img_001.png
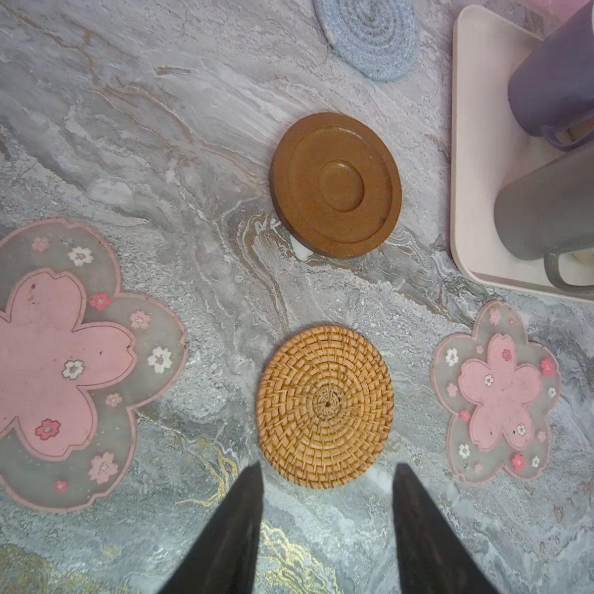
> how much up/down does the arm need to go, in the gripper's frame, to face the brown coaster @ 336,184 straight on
3.9 centimeters up.
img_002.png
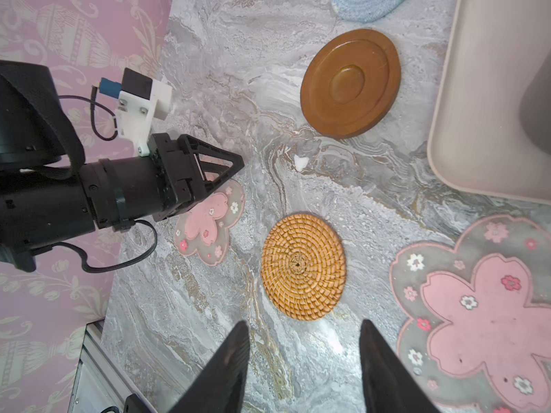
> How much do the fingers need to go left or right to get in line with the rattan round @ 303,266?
0.4 centimeters to the right.
